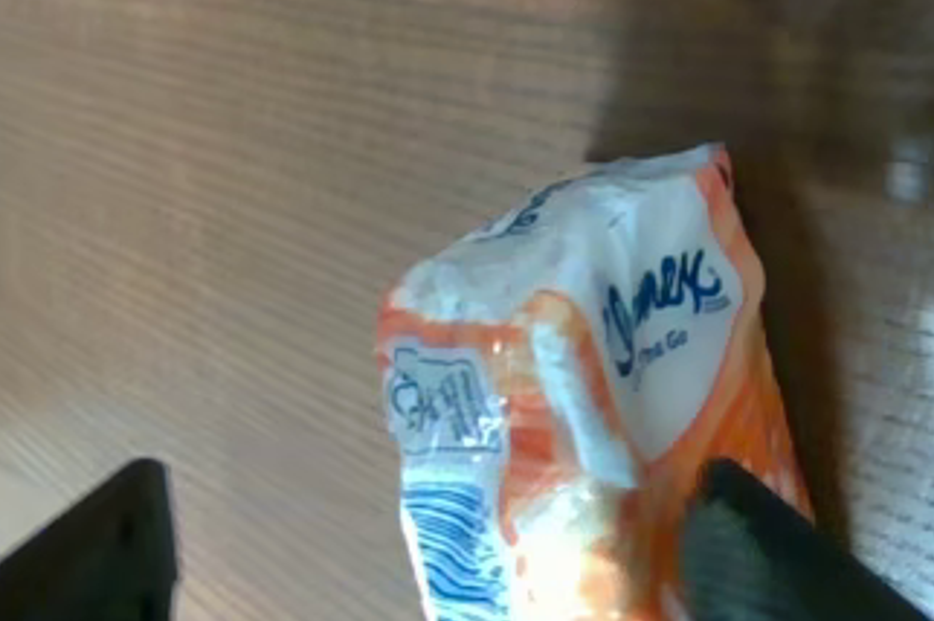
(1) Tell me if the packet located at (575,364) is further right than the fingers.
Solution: yep
